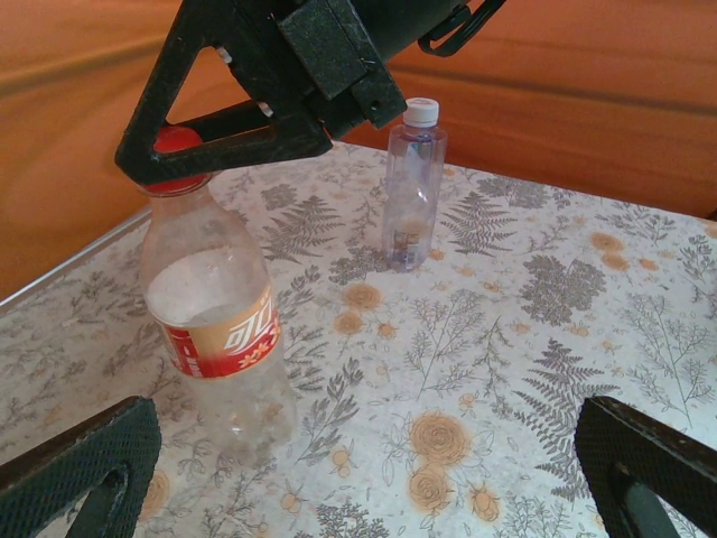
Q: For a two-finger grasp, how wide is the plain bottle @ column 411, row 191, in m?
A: 0.054 meters
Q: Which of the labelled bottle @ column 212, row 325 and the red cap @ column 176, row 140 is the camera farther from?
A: the labelled bottle
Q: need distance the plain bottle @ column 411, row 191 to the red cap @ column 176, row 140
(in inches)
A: 11.5 inches
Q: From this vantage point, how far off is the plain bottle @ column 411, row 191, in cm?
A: 43.7 centimeters
